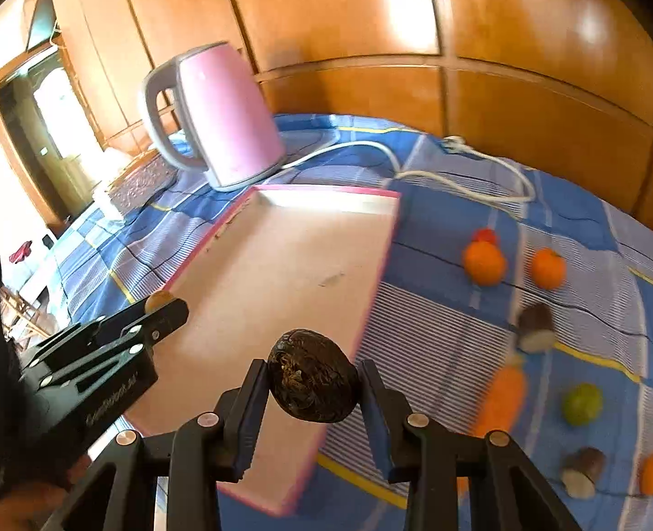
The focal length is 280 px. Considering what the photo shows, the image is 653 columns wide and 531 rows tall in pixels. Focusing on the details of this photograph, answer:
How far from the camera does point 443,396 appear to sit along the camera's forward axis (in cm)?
16.0

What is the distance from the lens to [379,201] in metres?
0.284

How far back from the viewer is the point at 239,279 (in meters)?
0.263

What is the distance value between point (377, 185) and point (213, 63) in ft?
0.917

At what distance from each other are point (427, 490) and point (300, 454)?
0.126 meters

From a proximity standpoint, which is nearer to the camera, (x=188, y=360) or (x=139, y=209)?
(x=188, y=360)

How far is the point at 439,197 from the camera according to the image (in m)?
0.291

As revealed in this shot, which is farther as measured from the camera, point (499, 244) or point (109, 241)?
point (109, 241)

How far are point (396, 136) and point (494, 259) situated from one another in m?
0.297

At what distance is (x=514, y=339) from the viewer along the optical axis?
0.178 m

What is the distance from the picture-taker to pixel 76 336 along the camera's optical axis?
0.122 metres

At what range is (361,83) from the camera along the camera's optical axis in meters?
0.408

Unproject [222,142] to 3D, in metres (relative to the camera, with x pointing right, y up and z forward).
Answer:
(-0.146, 0.181, 0.358)

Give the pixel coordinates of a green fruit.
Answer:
(583, 404)

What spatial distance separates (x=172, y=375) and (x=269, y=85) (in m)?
0.552

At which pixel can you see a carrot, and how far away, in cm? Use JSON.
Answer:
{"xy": [503, 397], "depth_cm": 13.0}

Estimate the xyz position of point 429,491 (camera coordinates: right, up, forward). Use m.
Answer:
(0.024, -0.049, 0.044)

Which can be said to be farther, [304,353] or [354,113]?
[354,113]

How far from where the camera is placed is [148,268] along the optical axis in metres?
0.307

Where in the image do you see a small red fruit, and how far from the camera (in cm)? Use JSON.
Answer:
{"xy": [486, 235], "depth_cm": 22.7}
